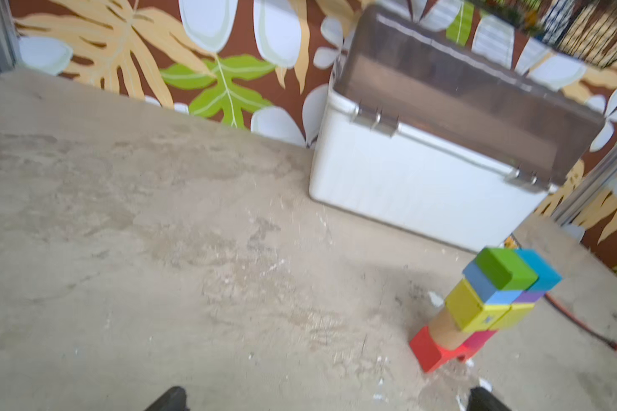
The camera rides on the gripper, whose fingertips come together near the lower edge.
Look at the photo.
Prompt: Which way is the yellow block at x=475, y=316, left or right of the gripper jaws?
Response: Right.

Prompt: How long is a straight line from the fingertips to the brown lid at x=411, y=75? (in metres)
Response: 0.326 metres.

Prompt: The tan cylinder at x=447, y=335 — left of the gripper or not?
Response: No.

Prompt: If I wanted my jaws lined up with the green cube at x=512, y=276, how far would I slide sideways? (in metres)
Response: Right: 0.130 metres.

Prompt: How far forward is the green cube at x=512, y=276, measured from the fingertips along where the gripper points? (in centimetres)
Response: 10.2 centimetres.

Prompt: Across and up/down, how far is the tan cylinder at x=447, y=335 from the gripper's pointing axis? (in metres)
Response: Right: 0.106 metres, down: 0.086 metres.

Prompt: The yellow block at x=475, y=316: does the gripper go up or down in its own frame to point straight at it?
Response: Down.

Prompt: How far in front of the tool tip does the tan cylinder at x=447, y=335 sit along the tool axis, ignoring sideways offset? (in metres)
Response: 0.121 metres.

